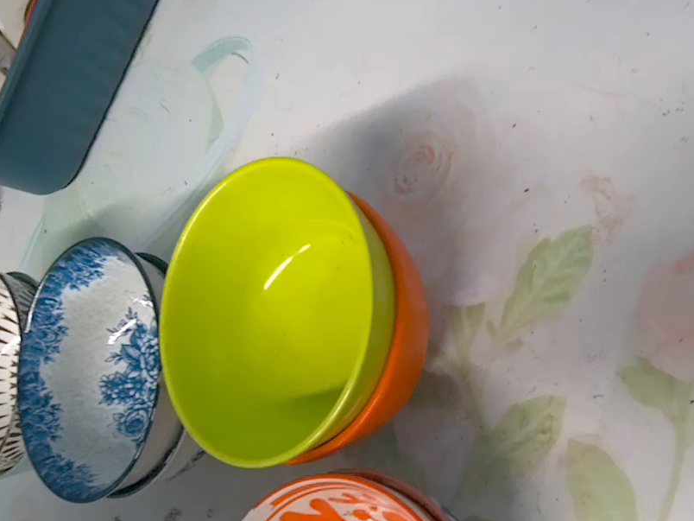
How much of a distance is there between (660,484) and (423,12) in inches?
10.12

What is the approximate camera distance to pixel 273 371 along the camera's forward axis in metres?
0.274

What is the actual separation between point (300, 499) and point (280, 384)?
5.9cm

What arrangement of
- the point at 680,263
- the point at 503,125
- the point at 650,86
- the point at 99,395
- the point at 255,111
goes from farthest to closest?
the point at 255,111
the point at 99,395
the point at 503,125
the point at 650,86
the point at 680,263

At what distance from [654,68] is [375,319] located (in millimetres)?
161

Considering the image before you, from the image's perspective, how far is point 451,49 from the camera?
31.9cm

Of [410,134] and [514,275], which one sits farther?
[410,134]

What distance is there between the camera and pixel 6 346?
429 mm

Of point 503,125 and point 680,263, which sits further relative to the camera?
point 503,125

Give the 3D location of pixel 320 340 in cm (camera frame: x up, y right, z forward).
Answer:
(-3.7, -1.0, 28.0)

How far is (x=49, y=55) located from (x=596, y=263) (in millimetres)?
375

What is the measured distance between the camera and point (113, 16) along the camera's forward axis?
458 millimetres

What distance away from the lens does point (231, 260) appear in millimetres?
274

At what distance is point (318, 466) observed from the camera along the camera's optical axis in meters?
0.305

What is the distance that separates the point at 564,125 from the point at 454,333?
103mm

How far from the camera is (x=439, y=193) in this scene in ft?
0.986

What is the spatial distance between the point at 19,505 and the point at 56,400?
17.8cm

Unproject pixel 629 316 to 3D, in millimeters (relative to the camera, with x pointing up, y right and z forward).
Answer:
(-21, 118, 225)

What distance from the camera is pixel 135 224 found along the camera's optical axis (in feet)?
1.499

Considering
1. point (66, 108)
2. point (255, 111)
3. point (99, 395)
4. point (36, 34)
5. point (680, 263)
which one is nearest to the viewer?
point (680, 263)

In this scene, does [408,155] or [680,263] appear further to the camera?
[408,155]

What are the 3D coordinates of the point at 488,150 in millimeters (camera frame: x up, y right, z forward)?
(49, 71, 289)

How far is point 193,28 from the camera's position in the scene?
1.529 ft
